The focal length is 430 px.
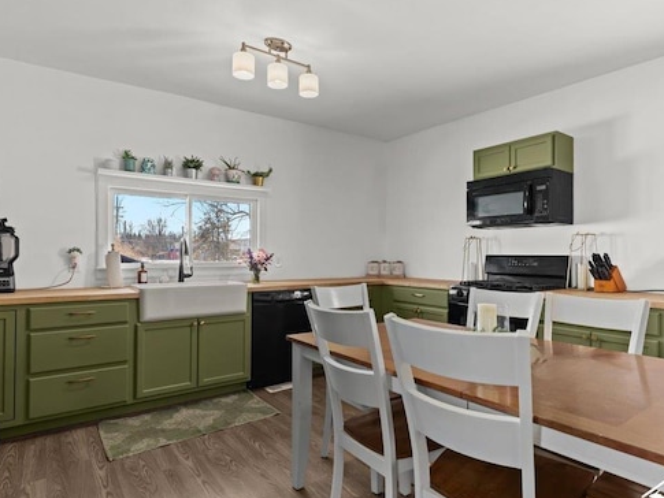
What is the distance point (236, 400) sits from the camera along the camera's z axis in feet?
10.9

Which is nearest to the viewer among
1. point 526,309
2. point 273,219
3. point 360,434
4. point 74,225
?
point 360,434

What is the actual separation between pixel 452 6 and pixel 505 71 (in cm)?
103

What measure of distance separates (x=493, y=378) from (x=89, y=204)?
3326 millimetres

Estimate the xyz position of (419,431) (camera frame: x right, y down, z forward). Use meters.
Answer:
(0.25, 0.53, 1.23)

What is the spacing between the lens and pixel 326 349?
1701mm

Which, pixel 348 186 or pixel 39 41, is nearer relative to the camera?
pixel 39 41

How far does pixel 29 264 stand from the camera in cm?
312

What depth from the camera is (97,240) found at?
3.38 meters

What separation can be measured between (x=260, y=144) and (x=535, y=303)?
9.90 ft

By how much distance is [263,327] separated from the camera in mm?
3596

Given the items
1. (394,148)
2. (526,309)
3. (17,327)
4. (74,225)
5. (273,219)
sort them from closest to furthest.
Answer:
1. (526,309)
2. (17,327)
3. (74,225)
4. (273,219)
5. (394,148)

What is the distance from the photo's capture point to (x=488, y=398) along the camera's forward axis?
3.61 ft

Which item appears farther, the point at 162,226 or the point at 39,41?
the point at 162,226

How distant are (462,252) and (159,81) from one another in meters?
3.09

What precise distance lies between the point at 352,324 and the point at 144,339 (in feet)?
7.03

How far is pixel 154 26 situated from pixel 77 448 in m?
2.54

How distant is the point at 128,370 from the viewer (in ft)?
9.84

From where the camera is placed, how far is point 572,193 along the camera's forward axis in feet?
11.1

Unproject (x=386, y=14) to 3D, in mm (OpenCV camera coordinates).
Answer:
(311, -1320, 2400)

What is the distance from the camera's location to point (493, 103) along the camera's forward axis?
381cm

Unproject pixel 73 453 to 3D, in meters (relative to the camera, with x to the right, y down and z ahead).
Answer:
(-1.48, 1.18, 2.49)

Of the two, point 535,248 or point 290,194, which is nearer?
point 535,248
